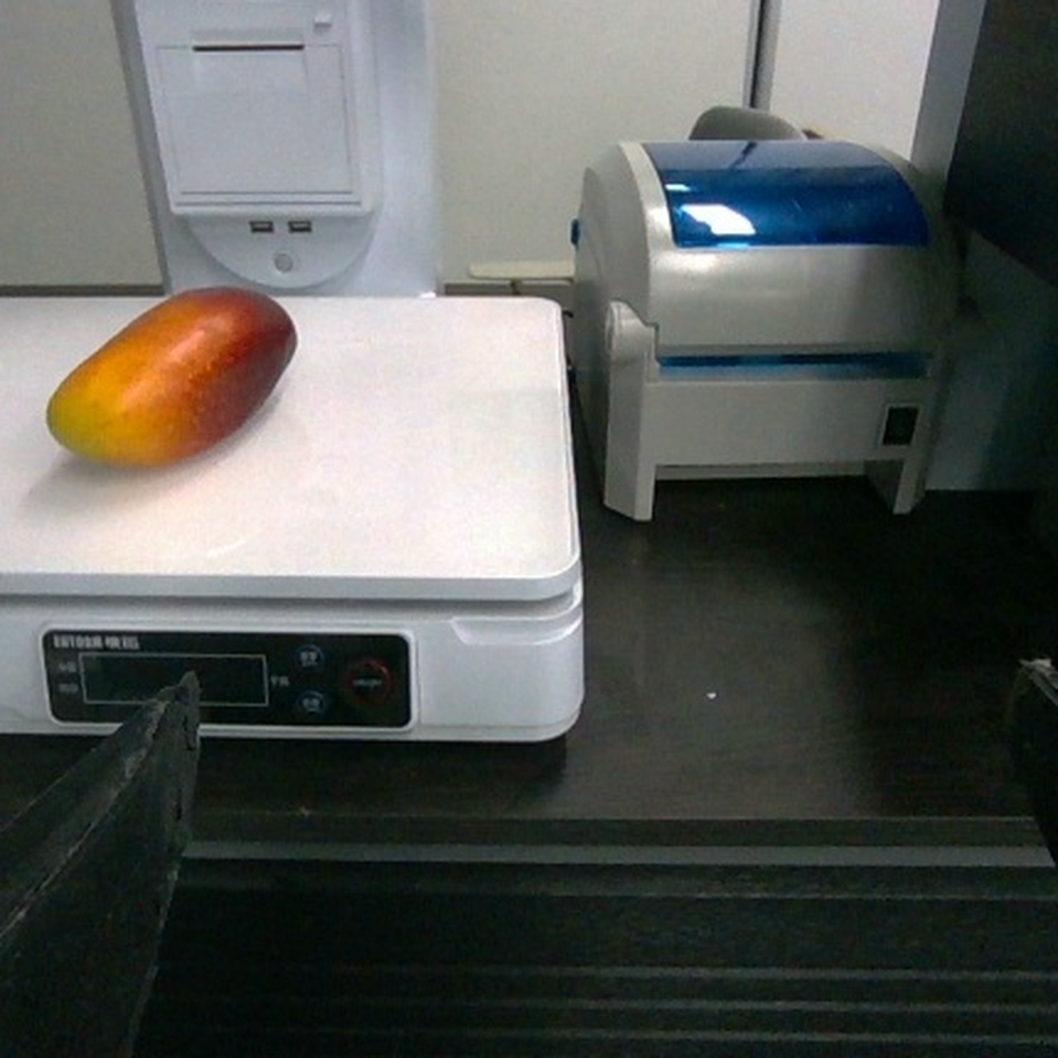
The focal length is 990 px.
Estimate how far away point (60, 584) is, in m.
0.345
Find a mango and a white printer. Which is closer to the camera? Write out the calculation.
Mango: at (190, 370), depth ≈ 38.9 cm
White printer: at (763, 281), depth ≈ 47.3 cm
Compare the depths: 38.9 < 47.3
Closer to the camera: mango
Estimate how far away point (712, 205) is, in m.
0.482
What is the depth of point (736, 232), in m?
0.475
